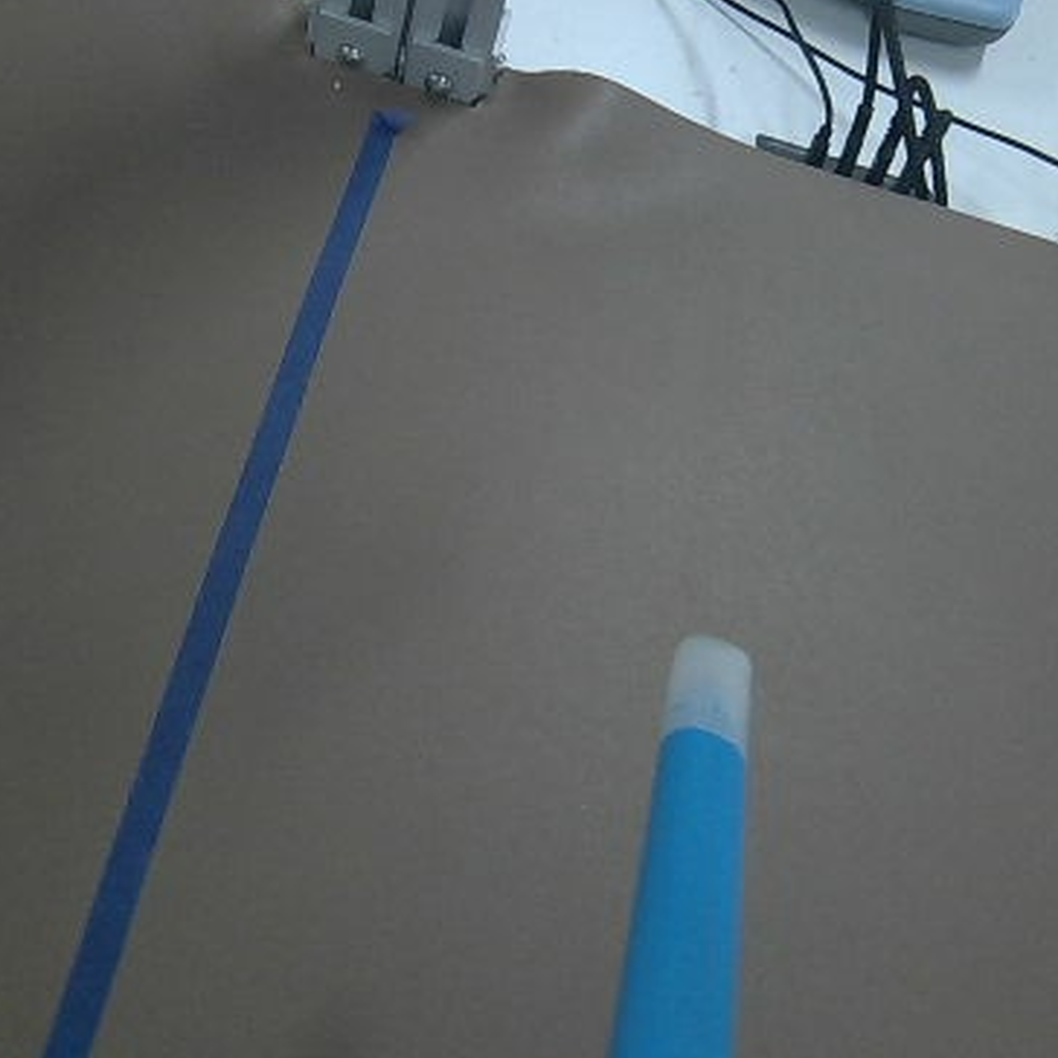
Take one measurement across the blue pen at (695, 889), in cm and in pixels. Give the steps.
Real size ≈ 1.5 cm
Edges: (640, 881), (740, 897)
Size in the image = √((740 - 640)² + (897 - 881)²) = 101 px
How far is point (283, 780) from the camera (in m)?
0.36
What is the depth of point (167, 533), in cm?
38.6
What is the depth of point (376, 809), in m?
0.36
